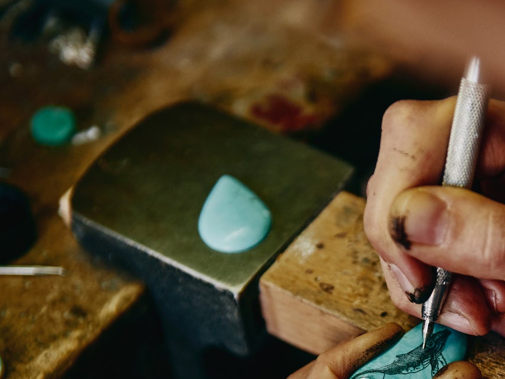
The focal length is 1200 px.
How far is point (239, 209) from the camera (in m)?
0.406
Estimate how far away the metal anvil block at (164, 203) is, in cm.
42.0
